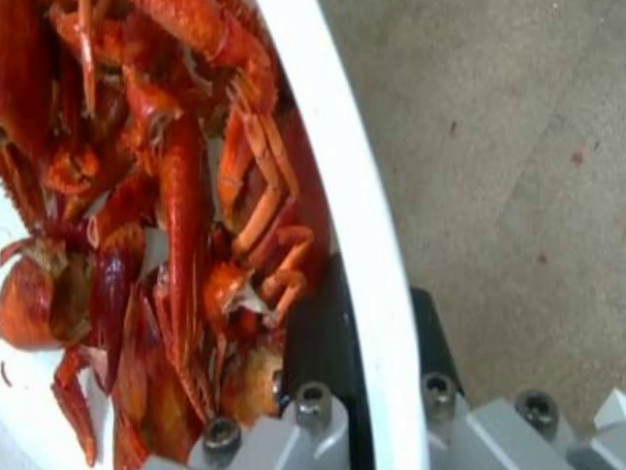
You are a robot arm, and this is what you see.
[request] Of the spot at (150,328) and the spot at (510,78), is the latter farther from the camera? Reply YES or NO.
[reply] YES.
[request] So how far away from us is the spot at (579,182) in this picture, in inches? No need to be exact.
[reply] 25
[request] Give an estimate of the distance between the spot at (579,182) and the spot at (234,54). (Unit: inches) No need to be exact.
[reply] 25
